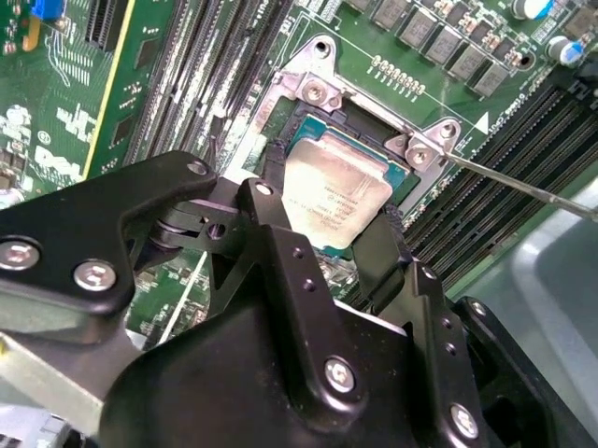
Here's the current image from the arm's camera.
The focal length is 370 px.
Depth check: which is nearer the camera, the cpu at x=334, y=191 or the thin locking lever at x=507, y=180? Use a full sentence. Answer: Checking the cpu at x=334, y=191 against the thin locking lever at x=507, y=180, the one with less depth is the thin locking lever.
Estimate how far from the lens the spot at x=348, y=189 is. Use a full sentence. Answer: Looking through the camera, the spot at x=348, y=189 is about 14 cm away.
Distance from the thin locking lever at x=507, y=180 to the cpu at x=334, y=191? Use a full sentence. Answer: distance from the cpu at x=334, y=191 to the thin locking lever at x=507, y=180 is roughly 6 cm
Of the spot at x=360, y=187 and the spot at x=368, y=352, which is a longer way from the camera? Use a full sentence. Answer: From the camera's viewpoint, the farther of the spot at x=360, y=187 and the spot at x=368, y=352 is the spot at x=360, y=187.
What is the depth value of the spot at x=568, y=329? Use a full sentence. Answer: The spot at x=568, y=329 appears at a camera distance of 13 cm.
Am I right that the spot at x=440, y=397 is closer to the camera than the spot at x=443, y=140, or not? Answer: Yes
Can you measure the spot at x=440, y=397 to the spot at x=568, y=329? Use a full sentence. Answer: The spot at x=440, y=397 and the spot at x=568, y=329 are 10 cm apart.
